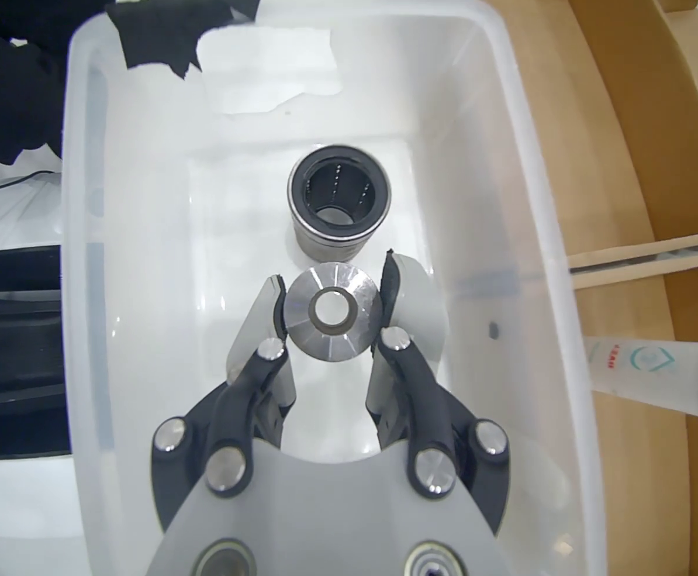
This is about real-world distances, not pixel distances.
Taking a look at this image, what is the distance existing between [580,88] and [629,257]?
0.640 feet

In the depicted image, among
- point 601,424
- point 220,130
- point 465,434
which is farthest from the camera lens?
point 601,424

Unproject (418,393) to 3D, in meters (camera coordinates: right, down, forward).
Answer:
(0.018, 0.028, 0.075)

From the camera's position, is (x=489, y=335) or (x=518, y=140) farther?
(x=489, y=335)

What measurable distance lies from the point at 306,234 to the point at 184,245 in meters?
0.102

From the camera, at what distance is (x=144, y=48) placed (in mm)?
113

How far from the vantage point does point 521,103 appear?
0.385 ft

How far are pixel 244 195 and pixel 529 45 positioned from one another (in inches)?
11.53

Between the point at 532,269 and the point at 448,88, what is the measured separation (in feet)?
0.386

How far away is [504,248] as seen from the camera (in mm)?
135

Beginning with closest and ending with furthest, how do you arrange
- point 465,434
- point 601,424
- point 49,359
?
point 465,434
point 601,424
point 49,359

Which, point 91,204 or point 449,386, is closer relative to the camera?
point 91,204

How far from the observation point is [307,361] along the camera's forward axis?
193mm

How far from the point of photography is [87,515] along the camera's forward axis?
3.47 inches

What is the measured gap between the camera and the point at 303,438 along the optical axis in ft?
0.621

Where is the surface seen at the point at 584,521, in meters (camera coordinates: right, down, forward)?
(0.097, 0.097, 0.108)

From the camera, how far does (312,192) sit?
5.98 inches

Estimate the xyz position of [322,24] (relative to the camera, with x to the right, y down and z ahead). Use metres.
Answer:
(-0.013, -0.123, 0.119)

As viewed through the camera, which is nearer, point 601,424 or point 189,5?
point 189,5

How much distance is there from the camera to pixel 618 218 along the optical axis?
0.226m

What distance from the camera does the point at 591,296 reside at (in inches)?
8.52

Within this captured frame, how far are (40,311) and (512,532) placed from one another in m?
0.688

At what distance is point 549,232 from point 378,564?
0.409 feet
